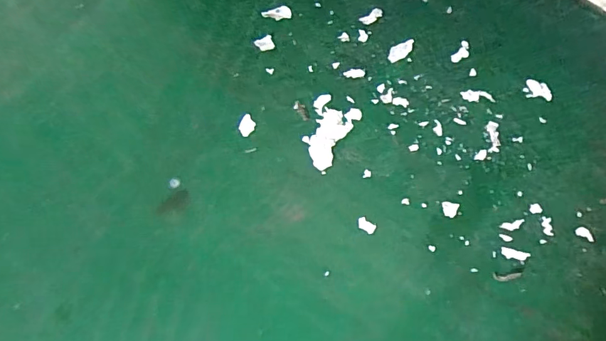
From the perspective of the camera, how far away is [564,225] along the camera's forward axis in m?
0.636

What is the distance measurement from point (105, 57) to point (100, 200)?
0.272 m

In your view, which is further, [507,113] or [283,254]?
[507,113]

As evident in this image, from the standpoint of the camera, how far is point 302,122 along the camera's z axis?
28.15 inches

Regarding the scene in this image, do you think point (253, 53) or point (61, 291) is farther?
point (253, 53)

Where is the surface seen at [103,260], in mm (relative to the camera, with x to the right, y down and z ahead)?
(-289, 131, 654)

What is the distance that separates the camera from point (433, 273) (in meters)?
0.609

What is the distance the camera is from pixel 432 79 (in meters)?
0.744

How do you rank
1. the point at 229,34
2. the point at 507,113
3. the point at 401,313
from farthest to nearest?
the point at 229,34
the point at 507,113
the point at 401,313

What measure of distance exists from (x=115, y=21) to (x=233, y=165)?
0.379m

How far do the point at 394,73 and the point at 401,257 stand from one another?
0.312 metres

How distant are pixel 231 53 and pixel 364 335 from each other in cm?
50.1

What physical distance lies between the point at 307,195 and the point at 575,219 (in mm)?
382

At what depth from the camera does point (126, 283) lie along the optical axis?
61.4cm

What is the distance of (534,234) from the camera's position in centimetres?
63.0

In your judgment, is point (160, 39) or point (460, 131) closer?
point (460, 131)

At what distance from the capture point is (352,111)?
0.724 m

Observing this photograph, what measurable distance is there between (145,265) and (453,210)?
0.439m

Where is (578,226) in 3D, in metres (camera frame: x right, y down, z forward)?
(0.387, 0.079, 0.634)

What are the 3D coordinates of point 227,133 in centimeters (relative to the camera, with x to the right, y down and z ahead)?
(-11.8, -5.8, 70.8)

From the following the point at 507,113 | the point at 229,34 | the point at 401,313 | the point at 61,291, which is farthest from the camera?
the point at 229,34

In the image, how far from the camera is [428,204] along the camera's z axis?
0.654m

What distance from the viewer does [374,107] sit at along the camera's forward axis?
72.7 centimetres
